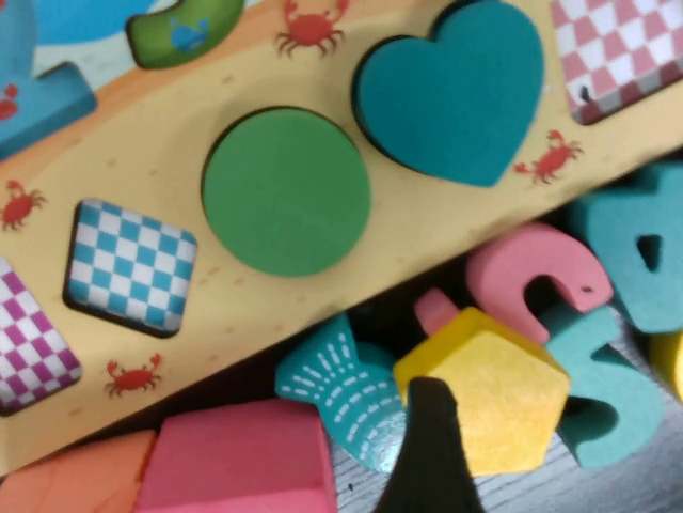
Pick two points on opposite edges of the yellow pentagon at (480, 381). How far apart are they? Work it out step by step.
Real size: about 3.4 cm
Endpoints: (437, 334), (545, 451)
Apparent size = sqrt((545 - 437)^2 + (451 - 334)^2) = 159 px
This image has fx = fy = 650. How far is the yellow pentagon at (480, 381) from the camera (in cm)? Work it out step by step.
Distance from the camera = focal length * real size / apparent size = 650 * 3.4 / 159 = 13.9 cm
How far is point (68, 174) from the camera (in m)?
0.136
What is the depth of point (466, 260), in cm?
14.8
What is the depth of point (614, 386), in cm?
15.0
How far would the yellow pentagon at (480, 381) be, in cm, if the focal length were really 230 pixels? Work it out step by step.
Distance from the camera = focal length * real size / apparent size = 230 * 3.4 / 159 = 4.9 cm
